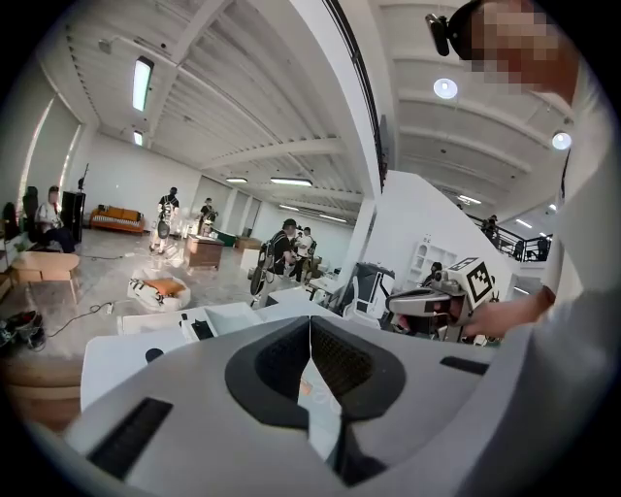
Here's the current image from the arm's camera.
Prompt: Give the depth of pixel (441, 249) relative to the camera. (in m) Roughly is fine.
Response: It's about 2.63 m away.

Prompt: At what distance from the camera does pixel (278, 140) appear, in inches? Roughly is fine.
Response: 85 in or so.

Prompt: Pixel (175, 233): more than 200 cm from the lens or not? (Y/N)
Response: Y

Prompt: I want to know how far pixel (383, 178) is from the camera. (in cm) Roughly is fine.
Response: 354 cm.

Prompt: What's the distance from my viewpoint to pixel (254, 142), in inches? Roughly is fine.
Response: Roughly 92 in.

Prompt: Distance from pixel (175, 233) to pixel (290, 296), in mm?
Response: roughly 5102 mm

